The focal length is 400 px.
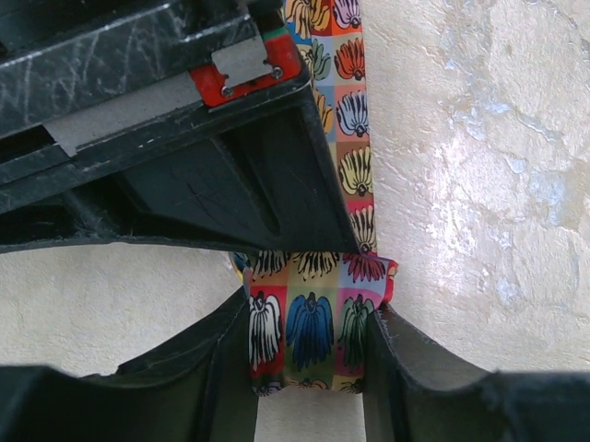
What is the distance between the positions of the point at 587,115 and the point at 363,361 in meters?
0.147

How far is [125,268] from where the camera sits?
162 millimetres

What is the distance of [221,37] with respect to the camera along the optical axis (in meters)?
0.068

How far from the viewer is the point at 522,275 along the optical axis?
6.16 inches

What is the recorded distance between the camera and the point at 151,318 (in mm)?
160

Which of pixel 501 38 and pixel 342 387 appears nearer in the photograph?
pixel 342 387

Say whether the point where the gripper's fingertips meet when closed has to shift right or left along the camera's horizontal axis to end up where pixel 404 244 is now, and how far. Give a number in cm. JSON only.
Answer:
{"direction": "right", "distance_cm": 3.8}

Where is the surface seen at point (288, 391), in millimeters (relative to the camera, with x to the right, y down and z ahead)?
(-2, 67, 156)

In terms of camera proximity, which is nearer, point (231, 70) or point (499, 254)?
point (231, 70)

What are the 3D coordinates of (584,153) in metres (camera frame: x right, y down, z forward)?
(0.125, -0.029, 0.160)

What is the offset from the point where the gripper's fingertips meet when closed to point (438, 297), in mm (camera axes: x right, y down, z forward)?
(51, 6, 9)

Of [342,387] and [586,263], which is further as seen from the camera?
[586,263]

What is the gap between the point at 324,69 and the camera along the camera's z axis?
0.152 metres

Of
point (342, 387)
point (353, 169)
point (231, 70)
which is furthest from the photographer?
point (353, 169)

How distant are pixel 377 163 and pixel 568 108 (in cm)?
8.9

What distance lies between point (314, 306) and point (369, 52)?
112mm

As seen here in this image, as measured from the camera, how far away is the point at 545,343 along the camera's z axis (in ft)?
0.505

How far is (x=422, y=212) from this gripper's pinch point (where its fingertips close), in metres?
0.055

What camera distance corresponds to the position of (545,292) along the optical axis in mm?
156

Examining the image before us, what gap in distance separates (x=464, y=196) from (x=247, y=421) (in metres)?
0.117

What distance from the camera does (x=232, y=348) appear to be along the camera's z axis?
0.301 feet

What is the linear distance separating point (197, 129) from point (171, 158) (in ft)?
0.075

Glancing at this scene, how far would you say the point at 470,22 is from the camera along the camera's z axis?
0.166 m

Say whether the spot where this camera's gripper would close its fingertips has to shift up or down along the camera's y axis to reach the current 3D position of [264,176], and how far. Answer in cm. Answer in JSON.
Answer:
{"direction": "up", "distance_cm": 3.7}

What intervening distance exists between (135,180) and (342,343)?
7.0 centimetres

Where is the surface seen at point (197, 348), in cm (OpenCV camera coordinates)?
(-2.0, 2.7, 8.5)

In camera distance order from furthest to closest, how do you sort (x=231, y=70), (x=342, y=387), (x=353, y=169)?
(x=353, y=169) → (x=342, y=387) → (x=231, y=70)
